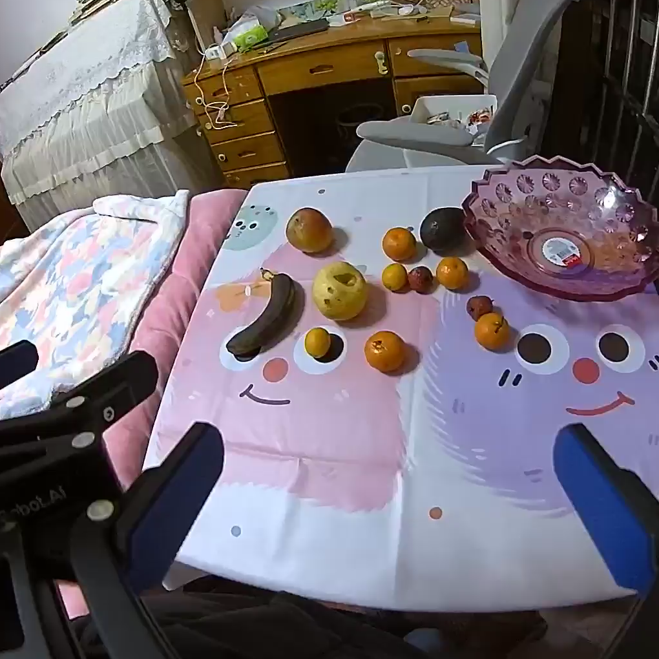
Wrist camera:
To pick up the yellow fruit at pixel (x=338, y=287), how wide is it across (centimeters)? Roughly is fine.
7

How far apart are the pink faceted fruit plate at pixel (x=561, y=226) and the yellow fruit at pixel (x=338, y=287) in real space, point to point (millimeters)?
339

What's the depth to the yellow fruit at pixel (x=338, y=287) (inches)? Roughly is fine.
18

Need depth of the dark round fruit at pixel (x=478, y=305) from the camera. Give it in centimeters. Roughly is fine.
45

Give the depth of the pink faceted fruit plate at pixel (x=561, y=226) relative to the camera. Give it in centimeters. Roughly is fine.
54

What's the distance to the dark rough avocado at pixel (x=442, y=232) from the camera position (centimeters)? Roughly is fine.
51

